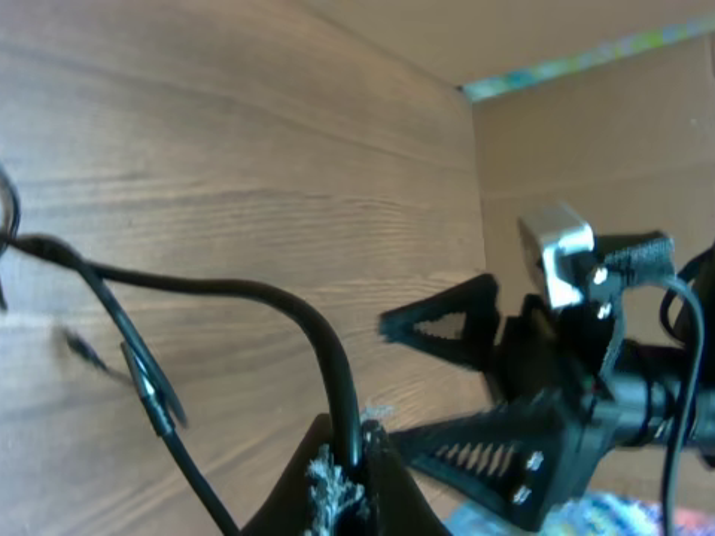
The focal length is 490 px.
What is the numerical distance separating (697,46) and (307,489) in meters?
1.032

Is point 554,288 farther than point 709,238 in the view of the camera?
No

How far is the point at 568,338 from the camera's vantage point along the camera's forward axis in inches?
10.02

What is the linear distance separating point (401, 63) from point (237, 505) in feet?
2.400

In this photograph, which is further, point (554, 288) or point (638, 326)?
point (638, 326)

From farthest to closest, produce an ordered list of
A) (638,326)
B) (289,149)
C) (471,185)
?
(471,185) > (638,326) > (289,149)

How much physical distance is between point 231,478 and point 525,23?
0.772m

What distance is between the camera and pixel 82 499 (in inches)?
15.38

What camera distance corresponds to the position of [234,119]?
54.8 cm

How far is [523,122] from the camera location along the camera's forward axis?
3.297ft

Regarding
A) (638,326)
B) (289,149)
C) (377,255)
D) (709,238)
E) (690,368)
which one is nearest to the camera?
(690,368)

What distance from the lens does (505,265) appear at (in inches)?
41.24

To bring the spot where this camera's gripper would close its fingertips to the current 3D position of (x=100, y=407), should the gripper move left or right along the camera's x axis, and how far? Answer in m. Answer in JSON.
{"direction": "left", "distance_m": 0.217}

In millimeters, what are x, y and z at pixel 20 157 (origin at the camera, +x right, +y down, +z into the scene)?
(-265, -87, 375)

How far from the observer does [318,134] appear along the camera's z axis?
65.9cm

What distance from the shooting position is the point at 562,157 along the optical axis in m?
0.960

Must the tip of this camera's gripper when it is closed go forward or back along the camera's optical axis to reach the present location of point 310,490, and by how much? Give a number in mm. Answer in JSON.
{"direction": "back", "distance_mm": 32}

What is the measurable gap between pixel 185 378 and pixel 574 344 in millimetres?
364

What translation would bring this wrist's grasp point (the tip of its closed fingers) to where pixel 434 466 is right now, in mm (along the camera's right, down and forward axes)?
(37, 59, 129)

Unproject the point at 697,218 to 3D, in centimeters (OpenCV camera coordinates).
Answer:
(58.3, -8.5, 82.5)

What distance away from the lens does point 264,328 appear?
55.7 cm

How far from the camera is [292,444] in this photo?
57.9cm

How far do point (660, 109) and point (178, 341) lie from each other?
880 mm

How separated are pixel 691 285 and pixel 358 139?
21.52 inches

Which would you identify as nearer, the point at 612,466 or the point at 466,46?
the point at 466,46

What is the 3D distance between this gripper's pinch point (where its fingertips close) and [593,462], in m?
0.164

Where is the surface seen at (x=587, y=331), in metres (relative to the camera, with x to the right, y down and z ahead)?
(0.115, 0.032, 0.241)
